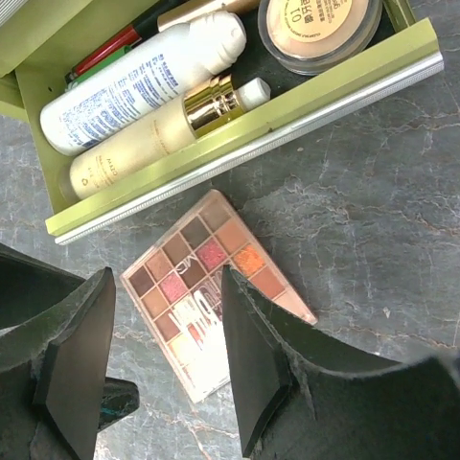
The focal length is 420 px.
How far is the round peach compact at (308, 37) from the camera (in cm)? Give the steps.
Actual span ≈ 5.7 cm
Edge pixels: (262, 37), (372, 37)
Span in pixels = 372 - 262 = 110 px
Depth = focal length × actual span / span in pixels = 420 × 5.7 / 110 = 21.8 cm
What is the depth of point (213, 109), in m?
0.24
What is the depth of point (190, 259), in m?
0.30
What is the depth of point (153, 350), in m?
0.32
